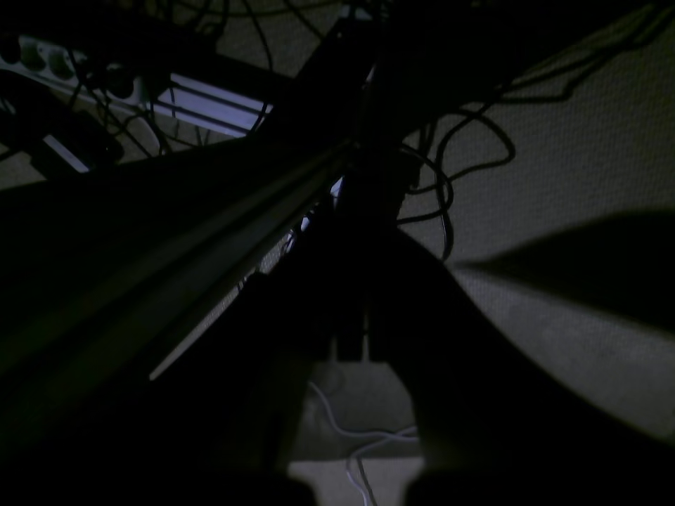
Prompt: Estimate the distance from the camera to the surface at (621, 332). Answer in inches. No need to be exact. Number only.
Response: 24

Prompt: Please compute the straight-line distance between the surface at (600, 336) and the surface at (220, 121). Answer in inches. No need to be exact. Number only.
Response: 27

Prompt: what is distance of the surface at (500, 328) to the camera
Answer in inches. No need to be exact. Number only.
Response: 26

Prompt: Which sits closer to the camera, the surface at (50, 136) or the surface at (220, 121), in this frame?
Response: surface at (220, 121)

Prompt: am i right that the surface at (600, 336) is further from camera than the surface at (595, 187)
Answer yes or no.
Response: yes

